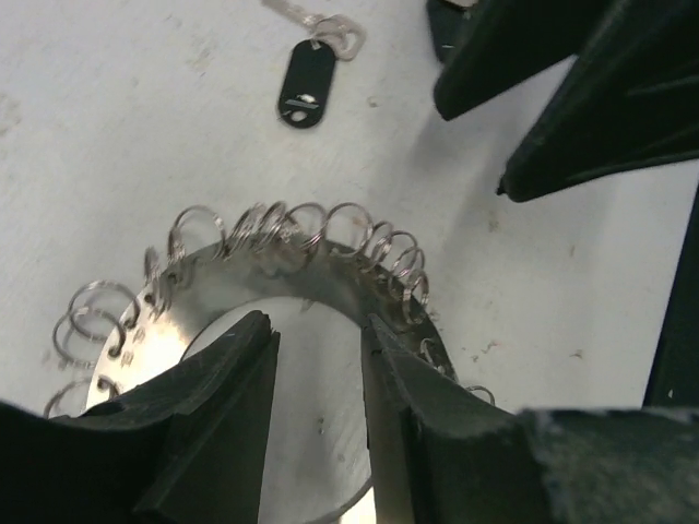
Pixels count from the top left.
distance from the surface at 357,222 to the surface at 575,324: 111 mm.
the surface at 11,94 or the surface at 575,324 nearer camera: The surface at 11,94.
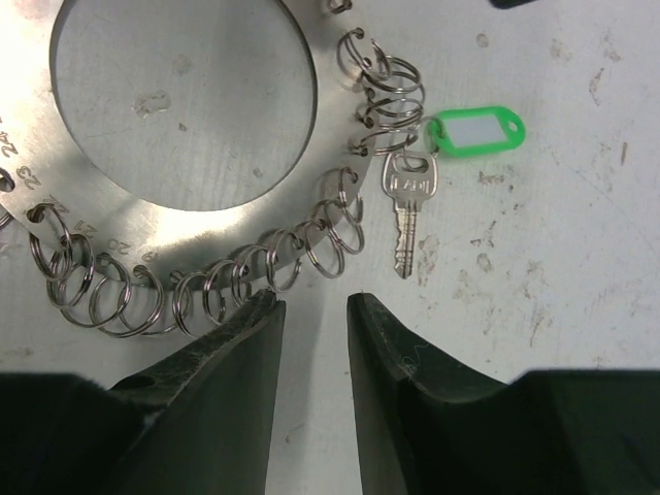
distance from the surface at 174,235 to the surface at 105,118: 43 mm.
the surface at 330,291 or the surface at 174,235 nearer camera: The surface at 174,235.
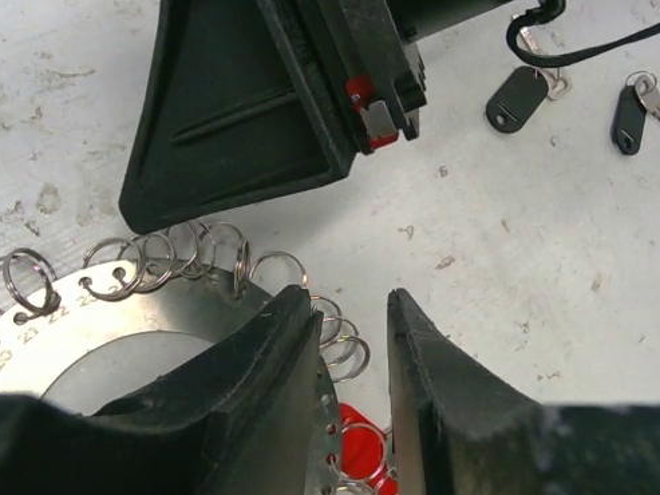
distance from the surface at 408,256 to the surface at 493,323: 54 mm.
